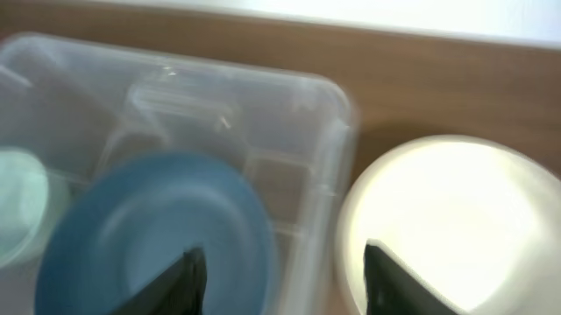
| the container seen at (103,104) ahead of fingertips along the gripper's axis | 8.3 in |
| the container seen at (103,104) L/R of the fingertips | left |
